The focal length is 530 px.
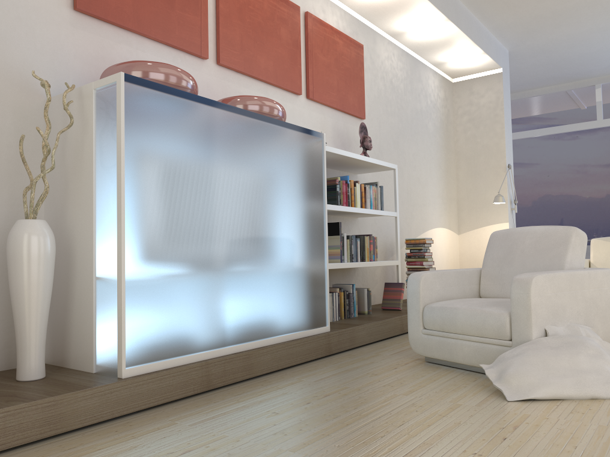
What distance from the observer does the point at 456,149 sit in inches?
305

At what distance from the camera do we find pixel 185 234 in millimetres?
2709

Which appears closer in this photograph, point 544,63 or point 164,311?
point 164,311

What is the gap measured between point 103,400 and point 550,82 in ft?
30.1

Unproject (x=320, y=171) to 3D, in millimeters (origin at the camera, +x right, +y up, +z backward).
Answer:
(105, 398, -3713)

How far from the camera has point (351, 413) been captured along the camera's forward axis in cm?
233

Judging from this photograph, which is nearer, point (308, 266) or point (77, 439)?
point (77, 439)

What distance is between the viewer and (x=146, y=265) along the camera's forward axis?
251 centimetres

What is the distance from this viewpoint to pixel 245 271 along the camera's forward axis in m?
3.06

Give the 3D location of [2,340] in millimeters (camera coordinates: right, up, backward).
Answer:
(-1487, -553, -2619)

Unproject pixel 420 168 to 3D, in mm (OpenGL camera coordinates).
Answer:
(1467, 760, -6745)

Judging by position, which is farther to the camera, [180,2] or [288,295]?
[180,2]

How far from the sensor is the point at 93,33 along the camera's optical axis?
310 centimetres

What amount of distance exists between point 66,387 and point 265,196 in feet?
4.98

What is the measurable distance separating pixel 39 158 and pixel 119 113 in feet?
2.23

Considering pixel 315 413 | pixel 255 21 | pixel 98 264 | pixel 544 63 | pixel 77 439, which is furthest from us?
pixel 544 63

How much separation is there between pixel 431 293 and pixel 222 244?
1.43m

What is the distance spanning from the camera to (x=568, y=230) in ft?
10.9

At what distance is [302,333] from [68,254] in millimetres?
1516

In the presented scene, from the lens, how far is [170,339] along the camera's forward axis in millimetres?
2600

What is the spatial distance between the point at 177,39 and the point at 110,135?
53.4 inches

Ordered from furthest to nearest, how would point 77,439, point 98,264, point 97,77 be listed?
point 97,77
point 98,264
point 77,439

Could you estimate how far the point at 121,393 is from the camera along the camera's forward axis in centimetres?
233
